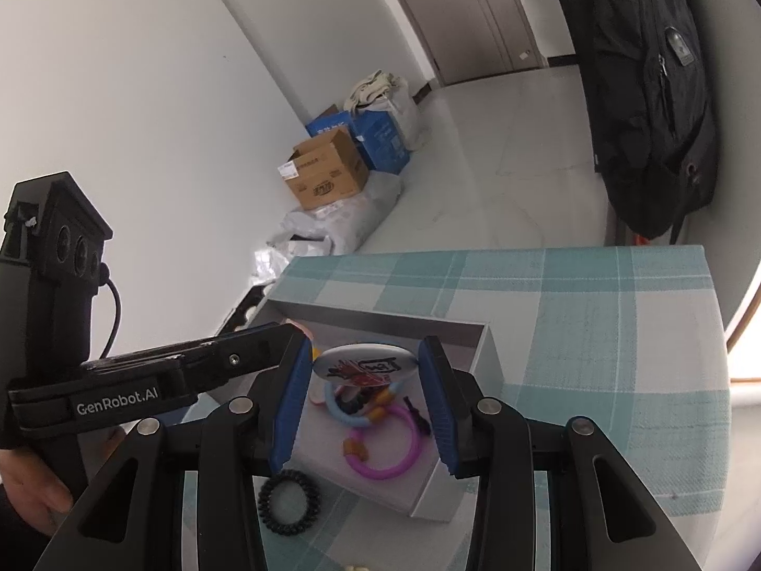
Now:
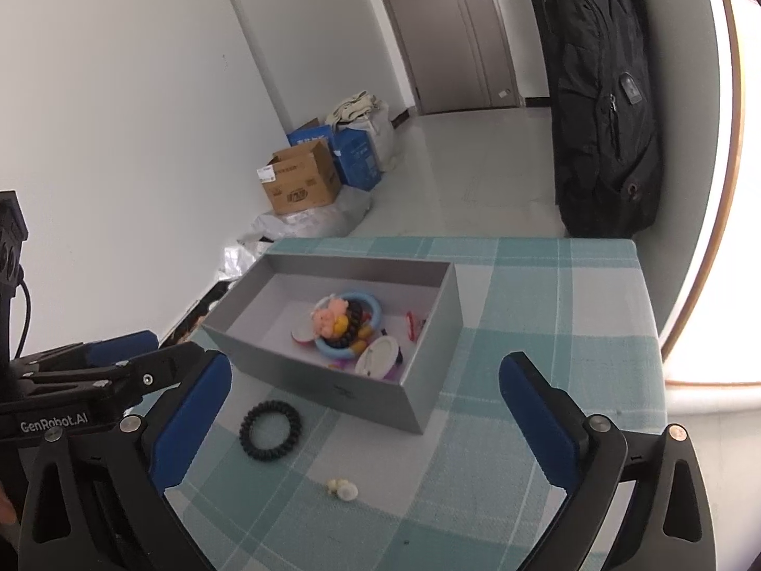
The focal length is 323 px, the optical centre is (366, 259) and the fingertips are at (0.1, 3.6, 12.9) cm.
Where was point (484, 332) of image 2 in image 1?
[529, 389]
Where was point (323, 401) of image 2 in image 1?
[341, 480]
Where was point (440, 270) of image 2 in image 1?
[475, 331]
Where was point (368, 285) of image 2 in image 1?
[387, 337]
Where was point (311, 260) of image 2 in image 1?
[318, 309]
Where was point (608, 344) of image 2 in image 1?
[676, 403]
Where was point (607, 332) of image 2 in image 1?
[675, 387]
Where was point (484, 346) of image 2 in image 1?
[530, 410]
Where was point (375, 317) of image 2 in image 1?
[395, 381]
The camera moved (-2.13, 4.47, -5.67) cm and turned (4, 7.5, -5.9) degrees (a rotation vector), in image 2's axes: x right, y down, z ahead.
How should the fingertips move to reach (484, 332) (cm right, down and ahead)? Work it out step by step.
Same point in image 1: (529, 389)
Lens distortion: too large to triangulate
Estimated depth ≈ 22.5 cm
Right of the camera ≈ 8.7 cm
Down from the camera ≈ 5.4 cm
From the fingertips = (right, down, depth) − fingertips = (8.7, 5.4, 22.5) − (0.1, 3.6, 12.9) = (8.6, 1.8, 9.6) cm
Would closing now pinch that exact spot? no
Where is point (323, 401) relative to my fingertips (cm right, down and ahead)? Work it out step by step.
Same point in image 1: (341, 480)
Lens distortion: too large to triangulate
Estimated depth ≈ 20.7 cm
Right of the camera ≈ -3.0 cm
Down from the camera ≈ 9.8 cm
From the fingertips = (right, down, depth) − fingertips = (-3.0, 9.8, 20.7) − (0.1, 3.6, 12.9) = (-3.1, 6.2, 7.8) cm
Would closing now pinch that exact spot? no
